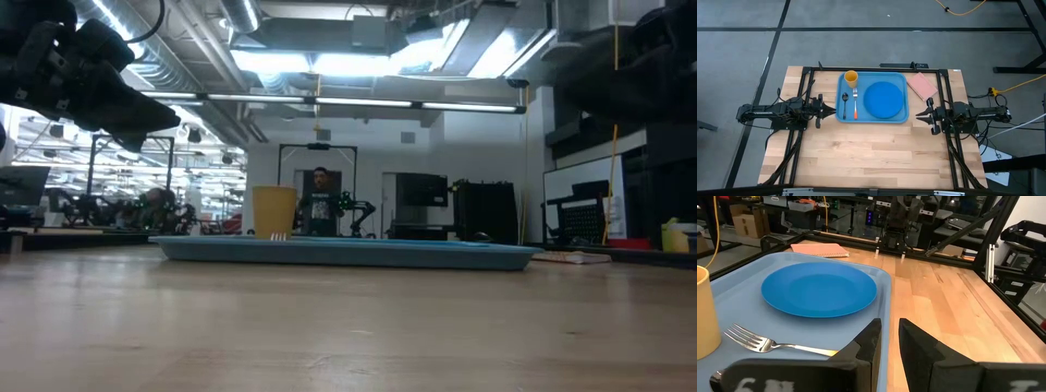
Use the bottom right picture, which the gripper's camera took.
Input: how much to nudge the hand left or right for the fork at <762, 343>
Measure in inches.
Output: 7.0 inches left
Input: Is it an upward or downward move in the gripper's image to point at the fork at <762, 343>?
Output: down
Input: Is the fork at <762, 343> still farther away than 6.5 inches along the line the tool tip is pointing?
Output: no
